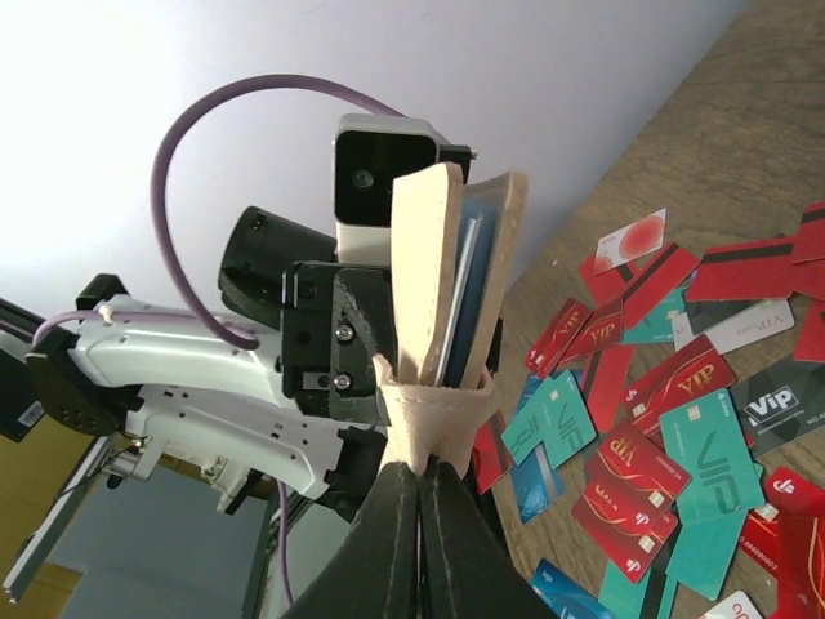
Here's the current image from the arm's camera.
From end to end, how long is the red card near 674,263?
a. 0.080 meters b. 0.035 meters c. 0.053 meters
a
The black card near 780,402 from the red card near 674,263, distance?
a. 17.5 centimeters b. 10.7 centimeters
a
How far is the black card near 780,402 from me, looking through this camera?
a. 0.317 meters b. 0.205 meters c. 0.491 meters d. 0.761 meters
a
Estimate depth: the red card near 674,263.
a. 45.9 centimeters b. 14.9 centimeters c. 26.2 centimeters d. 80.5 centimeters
a
